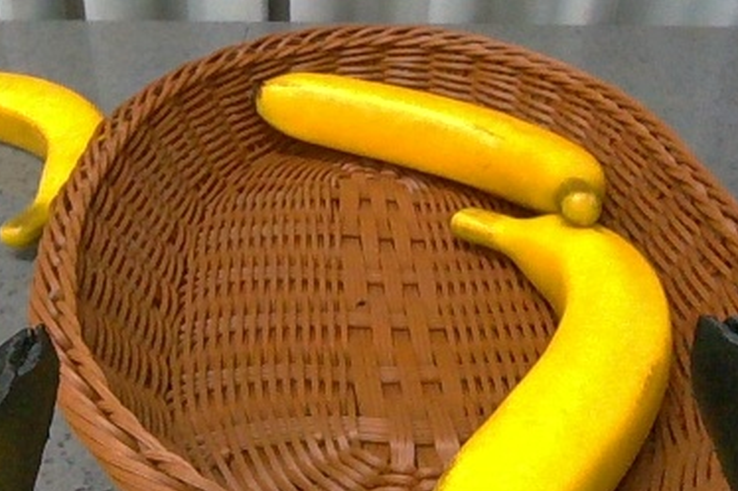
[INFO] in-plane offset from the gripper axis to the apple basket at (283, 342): 0.4 in to the left, 5.8 in down.
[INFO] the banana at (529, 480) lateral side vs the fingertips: Right.
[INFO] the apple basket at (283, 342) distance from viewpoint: 12.2 in.
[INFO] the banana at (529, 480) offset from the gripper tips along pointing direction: 2.7 in.
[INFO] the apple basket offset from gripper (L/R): 0.4 in to the left.
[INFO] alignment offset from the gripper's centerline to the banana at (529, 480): 2.3 in to the right, 4.5 in down.
